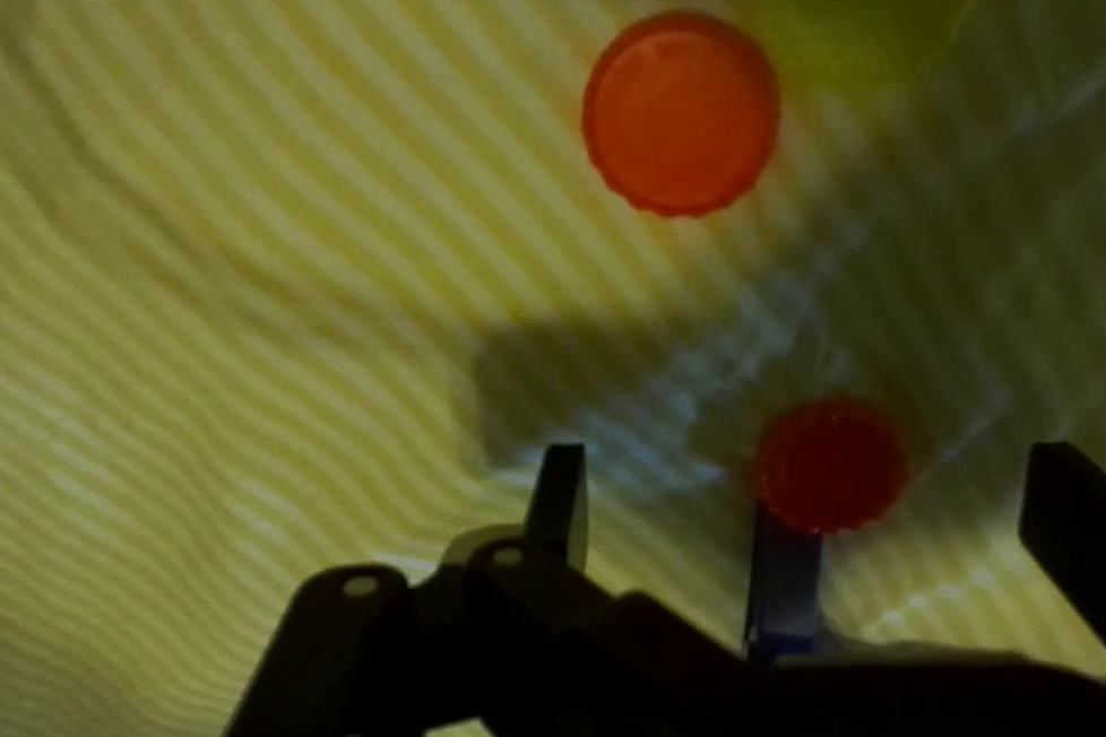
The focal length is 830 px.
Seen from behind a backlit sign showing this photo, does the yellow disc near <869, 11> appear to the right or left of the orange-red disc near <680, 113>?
Left.
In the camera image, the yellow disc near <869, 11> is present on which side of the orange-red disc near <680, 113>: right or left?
Right.
